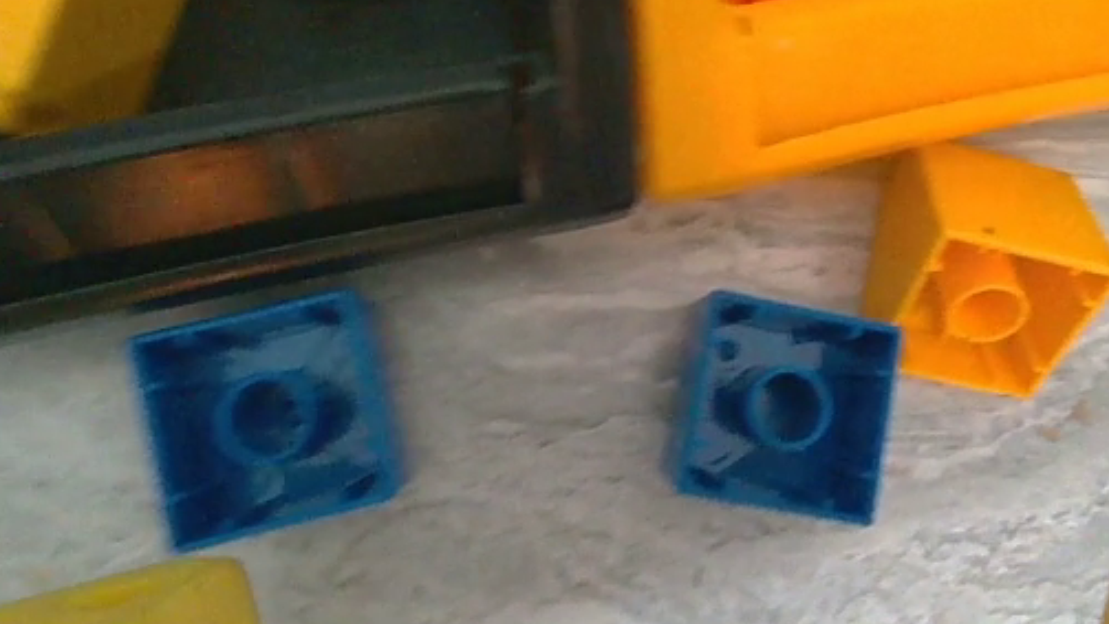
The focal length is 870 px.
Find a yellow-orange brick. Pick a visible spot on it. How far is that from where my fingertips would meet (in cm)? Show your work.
Where the fingertips would meet: at (677, 609), depth ≈ 9.3 cm
Yellow-orange brick: at (991, 265), depth ≈ 14.1 cm
Ahead = object depth - fingertip depth = 14.1 - 9.3 = 4.8 cm
Right of the fingertips ≈ 5.2 cm
Down from the fingertips ≈ -3.8 cm
Total distance = sqrt(ahead^2 + right^2 + down^2) = sqrt(4.8^2 + 5.2^2 + (-3.8)^2) = 8.0 cm
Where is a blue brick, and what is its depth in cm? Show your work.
Position in the image: (265, 417)
Edges: (246, 312), (293, 523)
Apparent size = sqrt((293 - 246)^2 + (523 - 312)^2) = 216 px
Actual size ≈ 3.1 cm
Distance from the camera = focal length * actual size / apparent size = 870 * 3.1 / 216 = 12.5 cm
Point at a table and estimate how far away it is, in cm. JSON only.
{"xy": [501, 614], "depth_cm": 14.7}
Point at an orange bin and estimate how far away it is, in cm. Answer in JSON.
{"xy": [942, 29], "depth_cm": 12.0}
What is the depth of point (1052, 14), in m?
0.12
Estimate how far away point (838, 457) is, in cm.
13.8
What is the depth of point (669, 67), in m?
0.11
